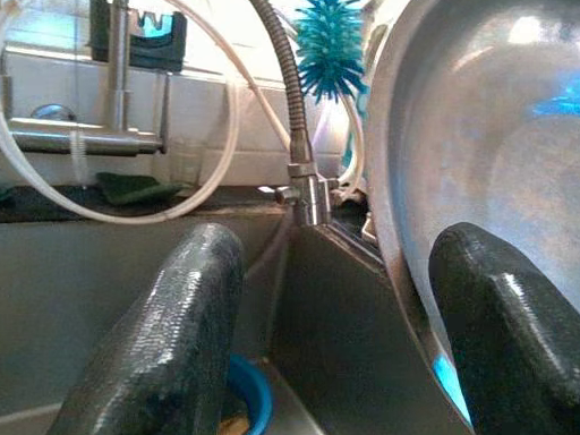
Estimate depth: the surface at (x=91, y=152). Roughly is fine.
=> about 41 centimetres
What is the direct line distance between the surface at (x=520, y=293) and the surface at (x=198, y=221)? Roughly is fine.
=> about 44 centimetres
So how far away from us is the surface at (x=52, y=57) in this picture? Roughly is fine.
=> about 42 centimetres
Okay, the surface at (x=412, y=95) versus the surface at (x=520, y=293): which one's closer to the camera?
=> the surface at (x=520, y=293)
In this picture, how far from the camera is the surface at (x=415, y=113)? Roughly is fine.
=> about 14 centimetres
distance from camera to the surface at (x=284, y=341)? Roughly is fine.
=> about 55 centimetres
